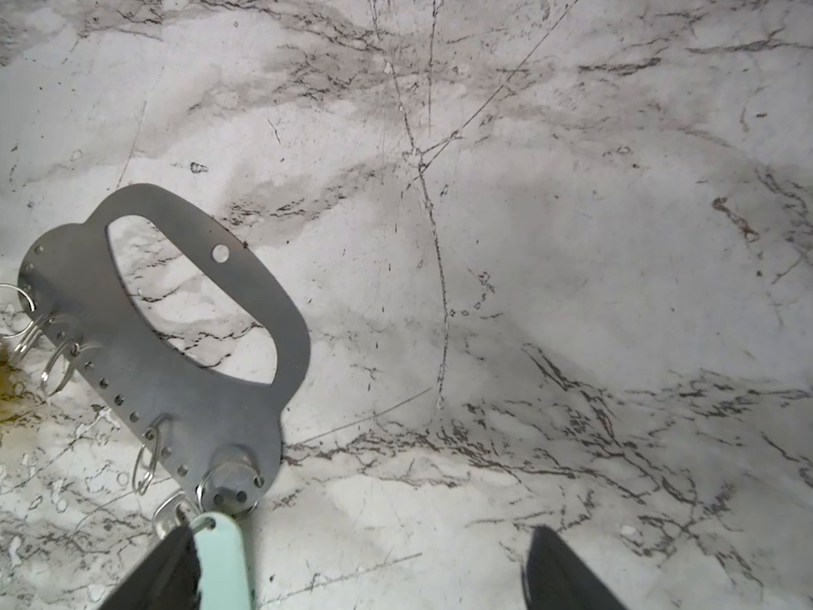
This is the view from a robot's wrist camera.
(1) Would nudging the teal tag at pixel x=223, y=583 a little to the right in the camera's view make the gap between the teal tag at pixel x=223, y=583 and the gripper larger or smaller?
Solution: Smaller
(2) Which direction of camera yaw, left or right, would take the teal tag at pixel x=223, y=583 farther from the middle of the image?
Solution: Right
